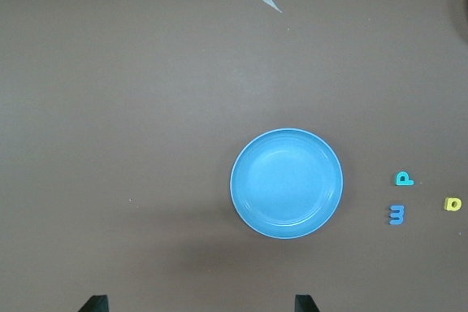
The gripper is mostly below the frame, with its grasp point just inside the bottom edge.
1. How far left or right should I steer the arm to line up with the blue plate seen at [286, 184]?
right: 12.4 centimetres
2. What is the depth gap between the gripper fingertips and the blue plate seen at [286, 184], along the approach direction only?
40.8 centimetres
3. In the wrist camera's image, what's the vertical gap between the blue plate seen at [286, 184] and the gripper's pointing direction?
up: 2.5 centimetres
